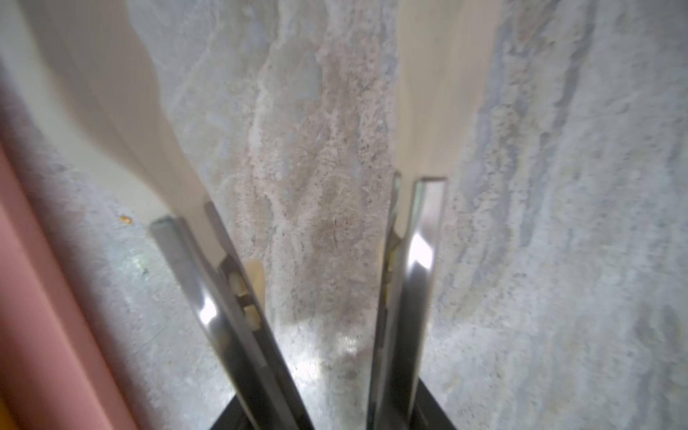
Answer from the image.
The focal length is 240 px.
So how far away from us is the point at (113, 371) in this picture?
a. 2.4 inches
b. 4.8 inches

b. 4.8 inches

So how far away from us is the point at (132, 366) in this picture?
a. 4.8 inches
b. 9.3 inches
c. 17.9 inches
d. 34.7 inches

a. 4.8 inches

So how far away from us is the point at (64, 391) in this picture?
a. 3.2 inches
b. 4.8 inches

b. 4.8 inches

